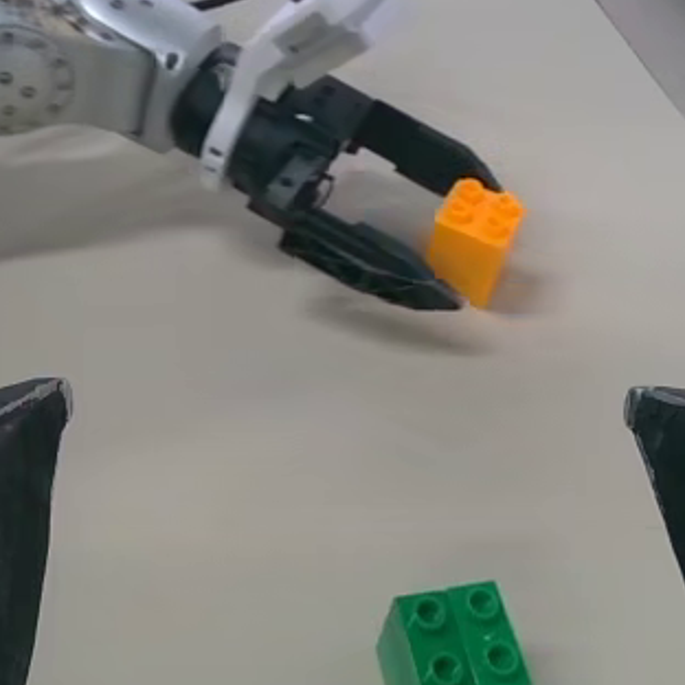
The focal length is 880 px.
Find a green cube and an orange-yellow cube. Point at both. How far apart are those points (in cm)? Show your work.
Green cube: pixel (459, 664), depth ≈ 22.9 cm
Orange-yellow cube: pixel (475, 238), depth ≈ 34.7 cm
Difference across the image ≈ 12.6 cm
Depth difference = 34.7 - 22.9 = 11.8 cm
Straight-line distance = √(difference across the image² + depth difference²) = √(12.6² + 11.8²) = 17.3 cm
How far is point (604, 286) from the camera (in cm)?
37.5
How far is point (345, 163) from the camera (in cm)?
42.2
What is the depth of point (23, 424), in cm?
8.8
